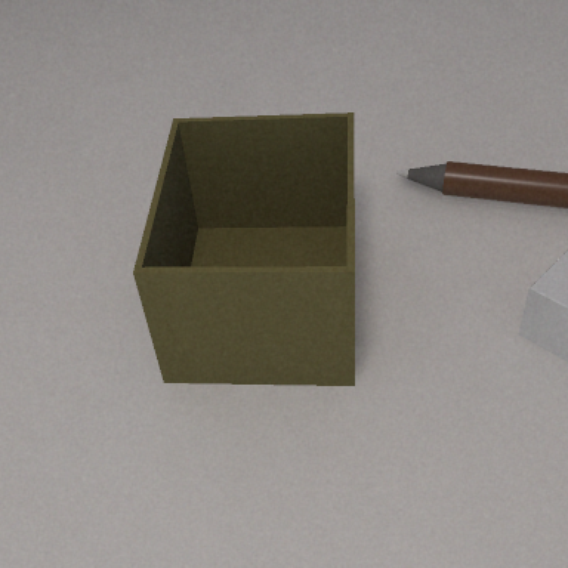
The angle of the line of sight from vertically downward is 44 degrees.
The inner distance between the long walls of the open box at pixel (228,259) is 6.5 centimetres.
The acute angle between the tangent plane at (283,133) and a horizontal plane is 90 degrees.
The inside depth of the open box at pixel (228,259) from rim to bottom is 5.6 centimetres.
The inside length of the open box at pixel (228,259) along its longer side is 8.0 centimetres.
